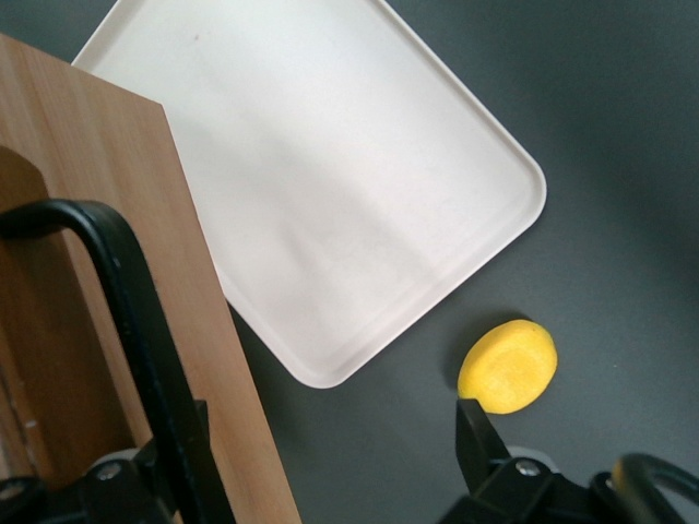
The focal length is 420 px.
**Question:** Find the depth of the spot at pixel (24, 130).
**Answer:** 0.143 m.

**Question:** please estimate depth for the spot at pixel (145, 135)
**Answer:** 0.210 m.

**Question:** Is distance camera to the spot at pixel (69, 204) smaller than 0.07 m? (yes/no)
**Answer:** No.

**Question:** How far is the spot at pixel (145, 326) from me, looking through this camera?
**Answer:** 0.107 m.

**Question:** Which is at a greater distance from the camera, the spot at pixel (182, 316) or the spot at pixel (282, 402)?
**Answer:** The spot at pixel (282, 402).

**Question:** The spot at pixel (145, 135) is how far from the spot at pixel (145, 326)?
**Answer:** 0.141 m.

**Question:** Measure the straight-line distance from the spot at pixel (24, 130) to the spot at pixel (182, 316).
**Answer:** 0.091 m.

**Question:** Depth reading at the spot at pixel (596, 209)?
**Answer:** 0.322 m.

